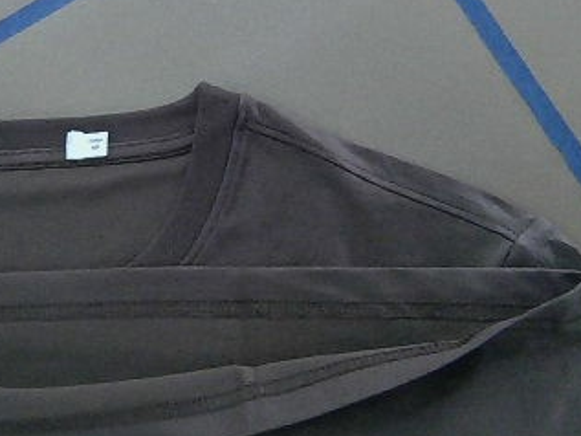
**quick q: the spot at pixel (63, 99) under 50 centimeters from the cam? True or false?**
true

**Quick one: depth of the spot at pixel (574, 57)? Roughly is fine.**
From the lens, the spot at pixel (574, 57) is about 38 centimeters away.

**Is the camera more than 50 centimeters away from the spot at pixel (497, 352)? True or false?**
false

